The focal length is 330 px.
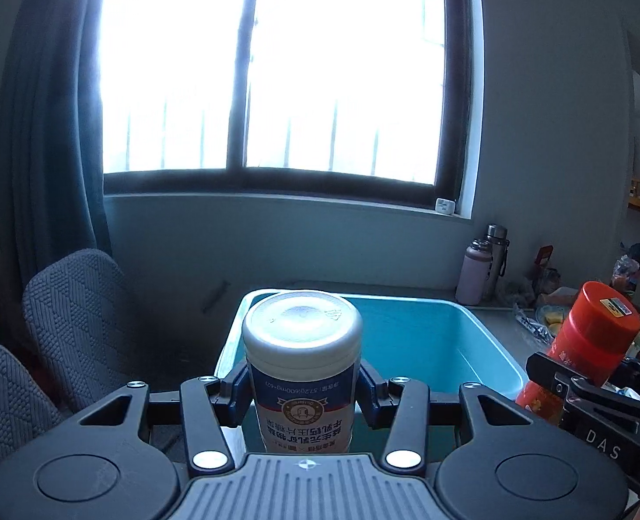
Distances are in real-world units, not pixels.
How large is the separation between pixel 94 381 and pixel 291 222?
67.4 centimetres

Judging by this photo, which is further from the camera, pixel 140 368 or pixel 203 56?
pixel 203 56

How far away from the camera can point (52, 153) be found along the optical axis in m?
0.66

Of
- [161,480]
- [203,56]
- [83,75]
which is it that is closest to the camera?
[161,480]

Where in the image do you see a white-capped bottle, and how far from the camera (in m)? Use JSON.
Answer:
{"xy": [302, 364], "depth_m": 0.105}

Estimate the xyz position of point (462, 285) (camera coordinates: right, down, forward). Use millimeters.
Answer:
(427, 71, 924)

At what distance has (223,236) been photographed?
94.6 centimetres

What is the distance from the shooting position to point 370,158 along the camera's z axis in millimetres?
1083

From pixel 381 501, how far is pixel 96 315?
0.85m

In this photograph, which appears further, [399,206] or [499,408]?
[399,206]

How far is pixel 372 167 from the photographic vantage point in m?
1.09

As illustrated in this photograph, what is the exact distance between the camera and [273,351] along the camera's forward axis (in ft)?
0.35

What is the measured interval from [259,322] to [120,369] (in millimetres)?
809

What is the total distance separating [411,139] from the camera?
106.2cm

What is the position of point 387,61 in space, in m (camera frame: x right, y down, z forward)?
(0.234, -0.686, 0.971)

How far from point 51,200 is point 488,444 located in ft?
3.44

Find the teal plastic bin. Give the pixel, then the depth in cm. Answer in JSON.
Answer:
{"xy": [435, 338], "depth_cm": 47.1}

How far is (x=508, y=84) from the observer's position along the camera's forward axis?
0.82 m

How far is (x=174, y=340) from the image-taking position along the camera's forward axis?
1023 millimetres

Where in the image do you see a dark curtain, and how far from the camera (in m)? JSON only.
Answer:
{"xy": [50, 159], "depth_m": 0.665}
